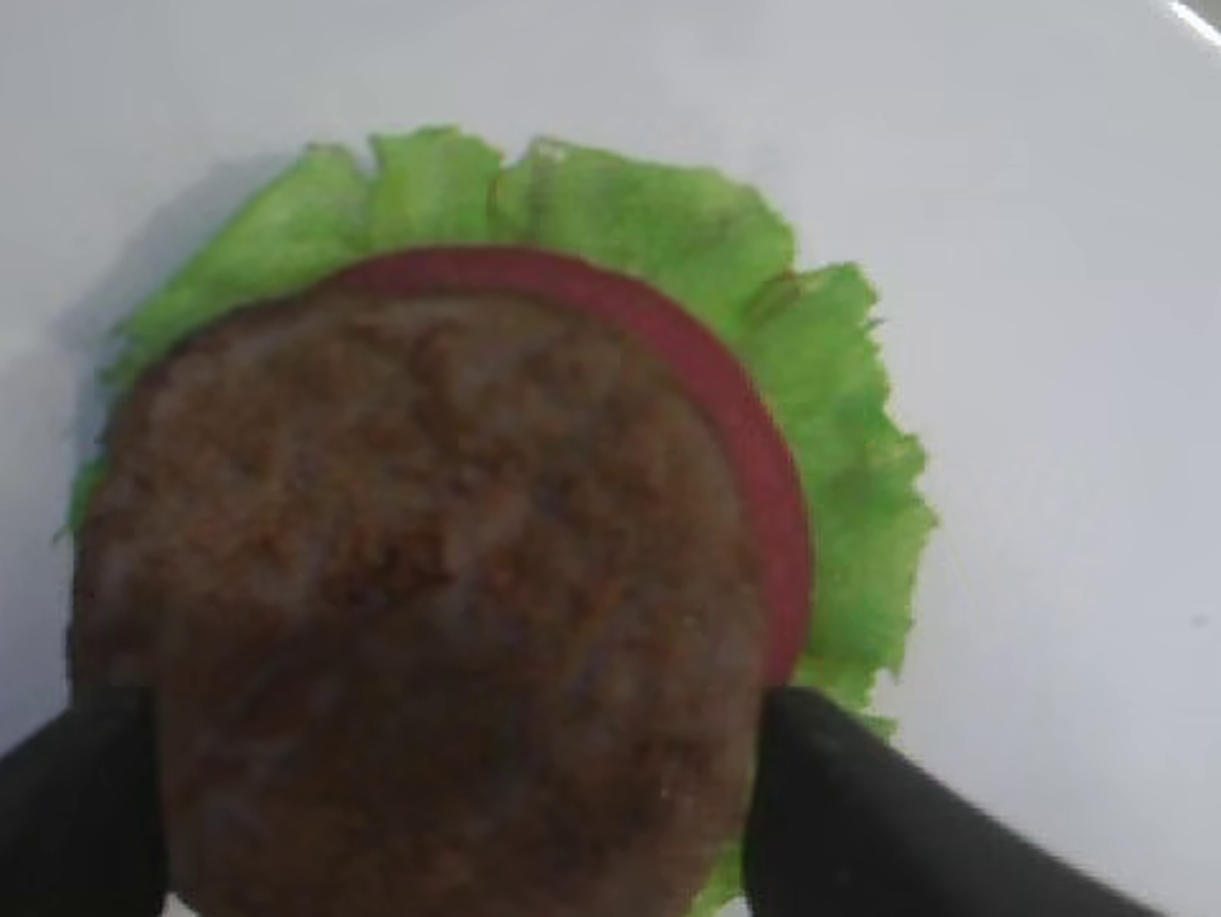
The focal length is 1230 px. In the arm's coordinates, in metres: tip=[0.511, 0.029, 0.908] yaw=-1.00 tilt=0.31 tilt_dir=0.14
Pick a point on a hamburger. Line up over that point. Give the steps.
Hamburger: pixel (462, 614)
Spot straight below the gripper: (428, 708)
Offset right in the picture ≈ 0.005 m
Offset up in the picture ≈ 0.011 m
Picture right, in the arm's axes = (cos(yaw), sin(yaw)) = (cos(-1.00), sin(-1.00)) = (0.540, -0.841)
Picture up, in the arm's axes = (-sin(yaw), cos(yaw)) = (0.841, 0.540)
Move = offset right * picture right + offset up * picture up = 0.005 * (0.540, -0.841) + 0.011 * (0.841, 0.540) = (0.012, 0.002) m
Target = tip + move = (0.511, 0.029) + (0.012, 0.002) = (0.523, 0.031) m
Length of the move = sqrt(0.012^2 + 0.002^2) = 0.012 m
Already lined up (within 0.02 m)? 0.012 < 0.02, so yes
